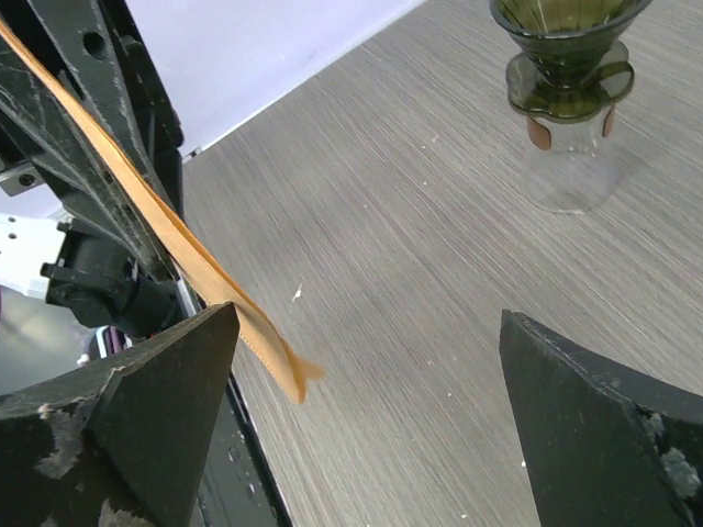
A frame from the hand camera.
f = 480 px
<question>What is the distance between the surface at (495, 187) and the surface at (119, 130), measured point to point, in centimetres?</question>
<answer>My estimate is 40.9 cm.</answer>
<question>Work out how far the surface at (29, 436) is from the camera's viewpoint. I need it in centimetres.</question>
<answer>Approximately 6.4 cm.</answer>
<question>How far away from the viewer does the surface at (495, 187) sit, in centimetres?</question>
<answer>Looks like 50.2 cm.</answer>
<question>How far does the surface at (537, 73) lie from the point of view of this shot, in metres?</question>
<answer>0.366 m or so.</answer>
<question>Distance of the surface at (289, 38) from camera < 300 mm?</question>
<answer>No.</answer>
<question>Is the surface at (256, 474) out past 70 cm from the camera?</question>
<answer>No.</answer>
